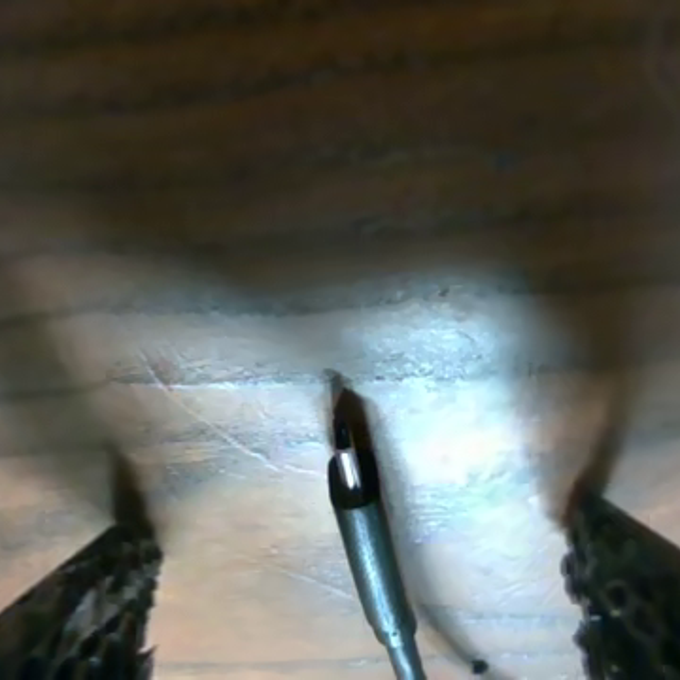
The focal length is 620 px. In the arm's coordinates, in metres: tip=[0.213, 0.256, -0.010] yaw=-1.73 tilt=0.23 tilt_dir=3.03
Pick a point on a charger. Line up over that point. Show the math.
Charger: at (361, 510)
Where the gripper would land: (340, 540)
Offset right in the picture ≈ 0.003 m
Offset up in the picture ≈ 0.022 m
Picture right, in the arm's axes = (cos(yaw), sin(yaw)) = (cos(-1.73), sin(-1.73)) = (-0.159, -0.987)
Picture up, in the arm's axes = (-sin(yaw), cos(yaw)) = (0.987, -0.159)
Move = offset right × picture right + offset up × picture up = 0.003 × (-0.159, -0.987) + 0.022 × (0.987, -0.159) = (0.021, -0.006) m
Goal = tip + move = (0.213, 0.256) + (0.021, -0.006) = (0.234, 0.250) m
Length of the move = √(0.021² + (-0.006)²) = 0.022 m
Lined up already (within 0.02 m)? 0.022 ≥ 0.02, so no
